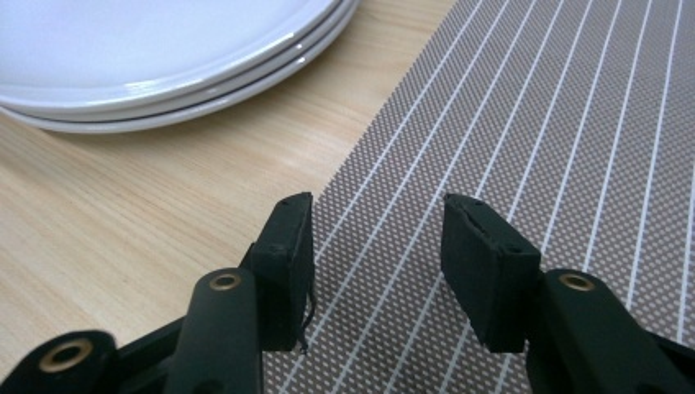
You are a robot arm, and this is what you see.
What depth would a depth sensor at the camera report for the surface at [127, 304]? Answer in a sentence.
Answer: The surface at [127, 304] has a depth from the camera of 4.7 inches.
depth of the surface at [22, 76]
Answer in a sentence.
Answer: The surface at [22, 76] sits 6.6 inches from the camera.
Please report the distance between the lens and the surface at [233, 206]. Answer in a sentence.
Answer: The surface at [233, 206] sits 5.4 inches from the camera.
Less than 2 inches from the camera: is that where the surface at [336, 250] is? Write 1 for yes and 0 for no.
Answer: 0
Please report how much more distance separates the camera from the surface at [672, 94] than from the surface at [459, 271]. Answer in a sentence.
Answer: The camera's distance to the surface at [672, 94] is greater than its distance to the surface at [459, 271] by 2.3 inches.
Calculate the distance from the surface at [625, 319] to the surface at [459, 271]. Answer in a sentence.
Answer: Measured point to point, the surface at [625, 319] and the surface at [459, 271] are 1.3 inches apart.
